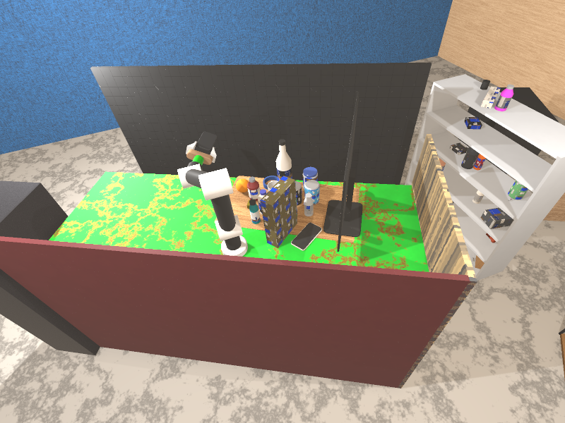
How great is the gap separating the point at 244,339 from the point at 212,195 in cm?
81.2

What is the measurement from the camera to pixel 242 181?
1.646 m

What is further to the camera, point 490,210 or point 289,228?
point 490,210

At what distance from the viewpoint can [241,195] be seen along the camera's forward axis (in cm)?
167.3

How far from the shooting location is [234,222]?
1.261 meters

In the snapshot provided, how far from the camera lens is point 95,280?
4.181ft

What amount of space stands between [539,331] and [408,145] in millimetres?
1333

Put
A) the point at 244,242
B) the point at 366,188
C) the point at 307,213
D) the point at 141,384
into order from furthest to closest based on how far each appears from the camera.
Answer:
the point at 141,384 > the point at 366,188 > the point at 307,213 > the point at 244,242

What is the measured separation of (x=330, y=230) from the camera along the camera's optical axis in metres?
1.453

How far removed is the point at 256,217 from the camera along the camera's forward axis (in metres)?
1.493

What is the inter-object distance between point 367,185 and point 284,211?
1.855 feet

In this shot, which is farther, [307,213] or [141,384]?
[141,384]

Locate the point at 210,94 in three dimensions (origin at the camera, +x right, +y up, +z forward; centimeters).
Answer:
(-40.3, 65.7, 176.9)

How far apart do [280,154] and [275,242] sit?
42.7 centimetres

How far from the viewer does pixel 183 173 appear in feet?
4.444

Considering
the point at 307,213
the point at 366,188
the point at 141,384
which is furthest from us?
the point at 141,384

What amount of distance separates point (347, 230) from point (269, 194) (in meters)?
0.426

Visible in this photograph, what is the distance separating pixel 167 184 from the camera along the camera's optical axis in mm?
1783

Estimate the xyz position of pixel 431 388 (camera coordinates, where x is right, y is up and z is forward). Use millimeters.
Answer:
(793, -944, 1679)

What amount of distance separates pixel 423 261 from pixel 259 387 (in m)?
1.131

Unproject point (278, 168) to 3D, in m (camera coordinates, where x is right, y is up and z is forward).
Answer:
(-0.019, 0.214, 1.552)

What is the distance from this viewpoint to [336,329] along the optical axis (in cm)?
127.7
